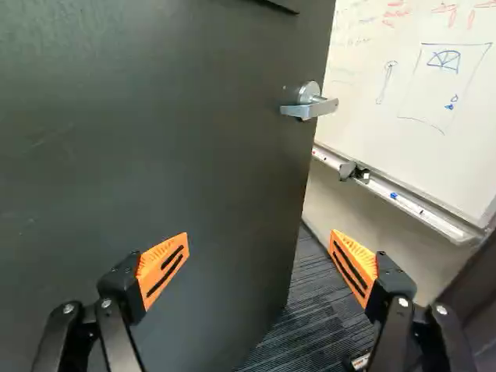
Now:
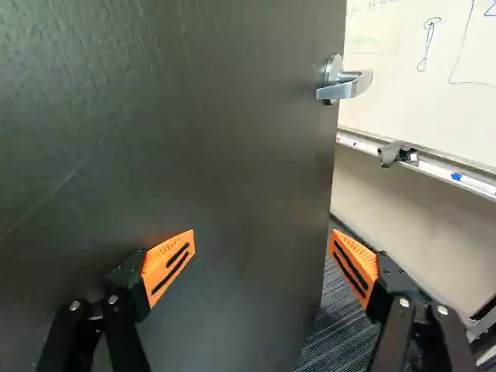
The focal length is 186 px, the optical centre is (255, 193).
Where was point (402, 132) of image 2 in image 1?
[362, 153]
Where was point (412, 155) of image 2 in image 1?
[365, 174]
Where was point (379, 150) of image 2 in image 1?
[340, 166]
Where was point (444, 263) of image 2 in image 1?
hidden
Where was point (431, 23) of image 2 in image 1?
[390, 65]
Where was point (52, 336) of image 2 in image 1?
on the gripper
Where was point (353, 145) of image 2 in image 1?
[324, 160]
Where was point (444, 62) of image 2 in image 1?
[395, 99]
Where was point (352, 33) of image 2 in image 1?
[333, 63]
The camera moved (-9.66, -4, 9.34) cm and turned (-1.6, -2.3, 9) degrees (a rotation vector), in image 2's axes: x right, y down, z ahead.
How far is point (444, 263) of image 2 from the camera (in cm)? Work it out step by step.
In image 1: hidden, so can't triangulate
Estimated depth ≈ 79.9 cm
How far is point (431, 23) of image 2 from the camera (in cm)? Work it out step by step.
In image 1: (390, 65)
Lens distortion: too large to triangulate
Estimated depth ≈ 51.4 cm
